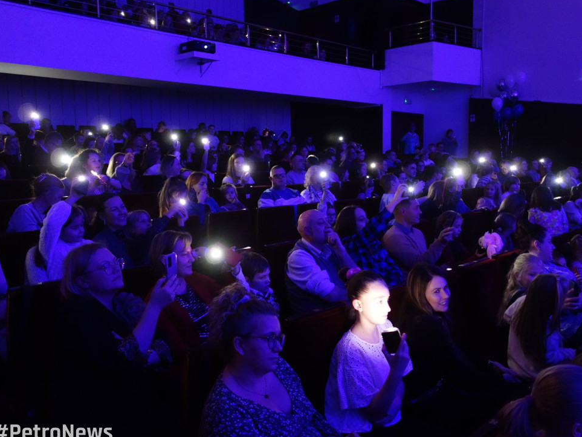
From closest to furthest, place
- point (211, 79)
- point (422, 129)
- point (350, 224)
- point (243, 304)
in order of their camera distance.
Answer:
point (243, 304), point (350, 224), point (211, 79), point (422, 129)

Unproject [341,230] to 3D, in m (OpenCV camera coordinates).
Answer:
(0.32, 0.08, 3.20)

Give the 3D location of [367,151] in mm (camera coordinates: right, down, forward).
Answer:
(1733, -1521, 11333)

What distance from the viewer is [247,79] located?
28.3ft

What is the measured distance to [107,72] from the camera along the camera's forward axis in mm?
7003

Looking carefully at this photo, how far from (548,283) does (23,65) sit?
21.5 feet

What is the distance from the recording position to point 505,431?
131 cm

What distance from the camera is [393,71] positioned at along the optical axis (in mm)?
10647

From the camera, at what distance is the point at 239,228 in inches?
154

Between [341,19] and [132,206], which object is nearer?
[132,206]

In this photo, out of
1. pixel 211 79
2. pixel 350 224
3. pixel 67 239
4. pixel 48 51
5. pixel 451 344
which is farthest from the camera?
pixel 211 79

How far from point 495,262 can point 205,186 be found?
2.31 metres

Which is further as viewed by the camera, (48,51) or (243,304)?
(48,51)

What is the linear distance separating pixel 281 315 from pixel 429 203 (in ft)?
7.38

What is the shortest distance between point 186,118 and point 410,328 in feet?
31.3

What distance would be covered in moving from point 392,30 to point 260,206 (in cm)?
786

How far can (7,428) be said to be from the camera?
1.72m

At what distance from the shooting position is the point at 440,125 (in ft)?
38.0

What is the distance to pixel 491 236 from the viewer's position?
3.48 m

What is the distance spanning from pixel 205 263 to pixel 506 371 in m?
1.57

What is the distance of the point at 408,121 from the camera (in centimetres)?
1173

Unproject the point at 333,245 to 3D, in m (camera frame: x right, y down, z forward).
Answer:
(0.24, 0.15, 2.82)

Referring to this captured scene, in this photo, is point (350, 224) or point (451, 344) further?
point (350, 224)
